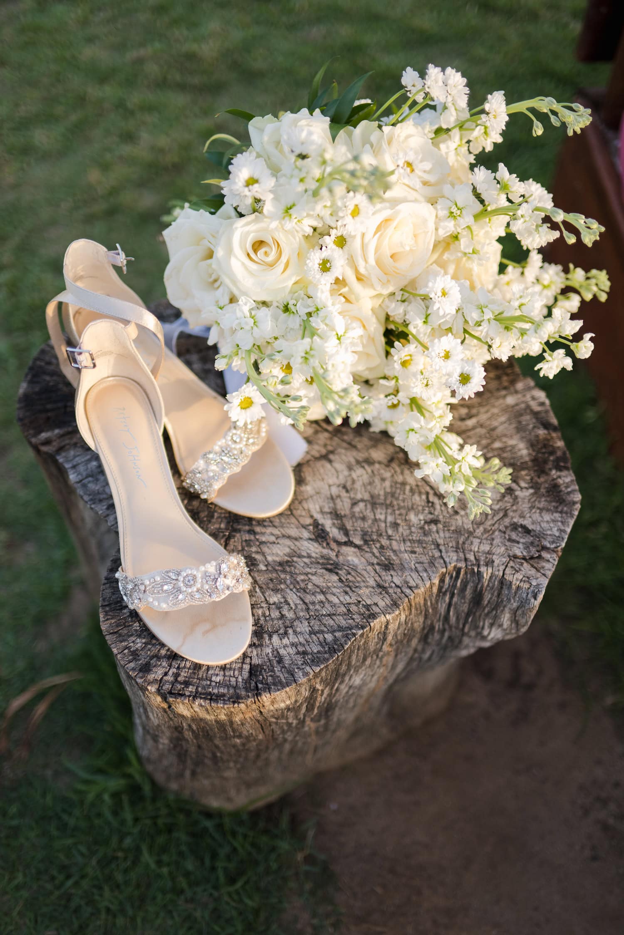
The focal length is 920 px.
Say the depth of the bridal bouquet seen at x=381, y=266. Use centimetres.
approx. 60.6cm

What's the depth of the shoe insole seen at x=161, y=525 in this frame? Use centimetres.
approx. 67.3cm

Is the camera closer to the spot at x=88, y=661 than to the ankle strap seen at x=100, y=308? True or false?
false

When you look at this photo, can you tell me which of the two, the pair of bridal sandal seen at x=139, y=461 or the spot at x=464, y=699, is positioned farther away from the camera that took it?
the spot at x=464, y=699

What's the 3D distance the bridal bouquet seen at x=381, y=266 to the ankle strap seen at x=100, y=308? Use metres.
approx. 0.199m

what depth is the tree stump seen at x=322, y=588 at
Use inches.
approx. 25.2in

